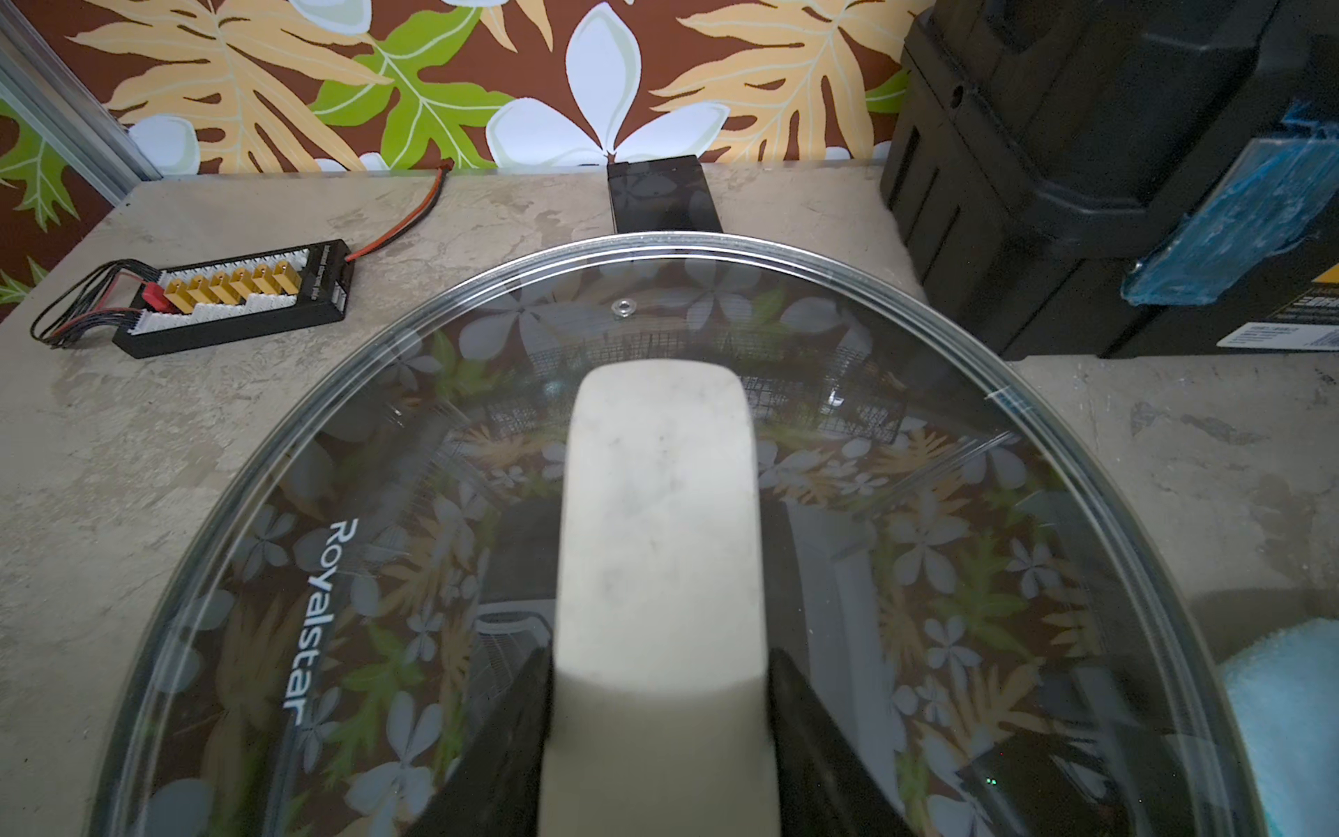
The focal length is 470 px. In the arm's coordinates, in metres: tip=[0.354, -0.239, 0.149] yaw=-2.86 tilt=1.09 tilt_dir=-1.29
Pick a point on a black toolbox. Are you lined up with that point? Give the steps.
Black toolbox: at (1081, 114)
Spot straight below the gripper: (665, 676)
Gap right in the image ≈ 0.175 m
Gap up in the image ≈ 0.193 m
Image right, in the arm's axes = (cos(yaw), sin(yaw)) = (cos(-2.86), sin(-2.86)) = (-0.961, -0.278)
Image up, in the arm's axes = (-sin(yaw), cos(yaw)) = (0.278, -0.961)
Move = gap right × image right + gap up × image up = 0.175 × (-0.961, -0.278) + 0.193 × (0.278, -0.961) = (-0.115, -0.234) m
Goal = tip + move = (0.354, -0.239) + (-0.115, -0.234) = (0.239, -0.473) m
Distance to move = √((-0.115)² + (-0.234)²) = 0.261 m
Lined up (within 0.02 m)? 0.261 ≥ 0.02, so no
